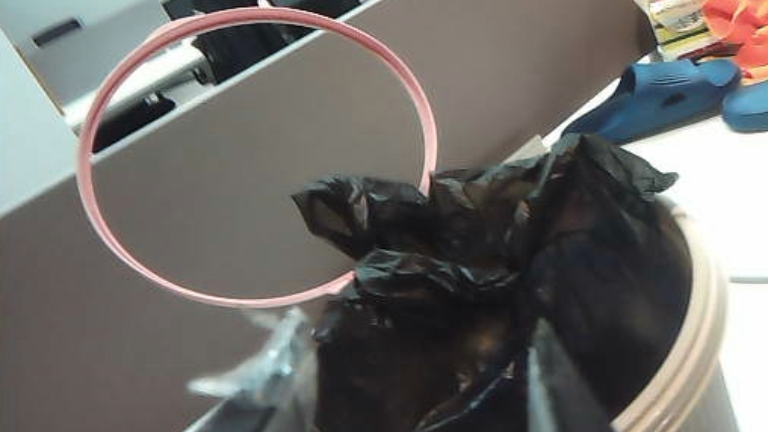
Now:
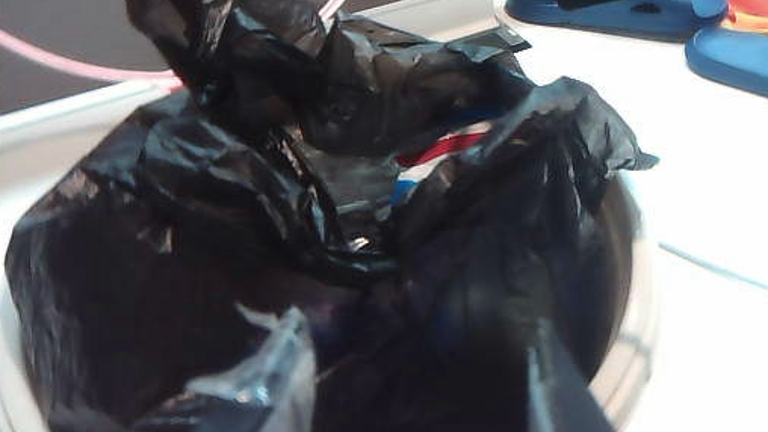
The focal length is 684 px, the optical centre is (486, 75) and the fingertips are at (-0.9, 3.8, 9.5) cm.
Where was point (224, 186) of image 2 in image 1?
[408, 278]
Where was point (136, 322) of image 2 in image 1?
[388, 378]
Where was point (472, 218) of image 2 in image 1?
[554, 235]
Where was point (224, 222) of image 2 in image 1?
[415, 298]
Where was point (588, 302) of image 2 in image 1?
[667, 287]
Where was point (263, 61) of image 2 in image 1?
[397, 215]
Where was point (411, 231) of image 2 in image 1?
[520, 252]
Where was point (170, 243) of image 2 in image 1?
[390, 323]
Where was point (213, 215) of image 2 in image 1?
[408, 297]
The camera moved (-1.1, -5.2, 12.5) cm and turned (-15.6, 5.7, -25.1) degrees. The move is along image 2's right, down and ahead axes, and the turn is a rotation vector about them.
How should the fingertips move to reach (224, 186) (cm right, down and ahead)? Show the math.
Same point in image 1: (408, 278)
Lens distortion: small
Corrected for the turn = (408, 278) rotated by (15.6, -5.7, 25.1) degrees = (305, 28)
Disparity in y = 28 - 186 = -158 px
Pixels from centre = 28 - 75 = -47 px
Depth = (focal length · move down - pixels from centre · move ahead) / disparity = (684 · (-5.2) - (-47) · 12.5) / (-158) = (-3556.8 - (-587.5)) / (-158) = -2969.3 / (-158) = 18.8 cm
Right of the camera = (x - centre x) · depth / focal length = (224 - 486) · 18.8 / 684 = -7.2 cm
Down from the camera = (y - centre y) · depth / focal length = (186 - 75) · 18.8 / 684 = 3.1 cm
Offset = (right, down, depth) - fingertips = (-7.2, 3.1, 18.8) - (-0.9, 3.8, 9.5) = (-6.3, -0.7, 9.3) cm
Between the fingers? no
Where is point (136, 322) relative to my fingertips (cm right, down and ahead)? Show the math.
Same point in image 1: (388, 378)
Lens distortion: small
Corrected for the turn = (388, 378) rotated by (15.6, -5.7, 25.1) degrees = (252, 105)
Disparity in y = 105 - 322 = -217 px
Pixels from centre = 105 - 75 = 30 px
Depth = (focal length · move down - pixels from centre · move ahead) / disparity = (684 · (-5.2) - 30 · 12.5) / (-217) = (-3556.8 - 375) / (-217) = -3931.8 / (-217) = 18.1 cm
Right of the camera = (x - centre x) · depth / focal length = (136 - 486) · 18.1 / 684 = -9.3 cm
Down from the camera = (y - centre y) · depth / focal length = (322 - 75) · 18.1 / 684 = 6.5 cm
Offset = (right, down, depth) - fingertips = (-9.3, 6.5, 18.1) - (-0.9, 3.8, 9.5) = (-8.4, 2.7, 8.6) cm
Between the fingers? no
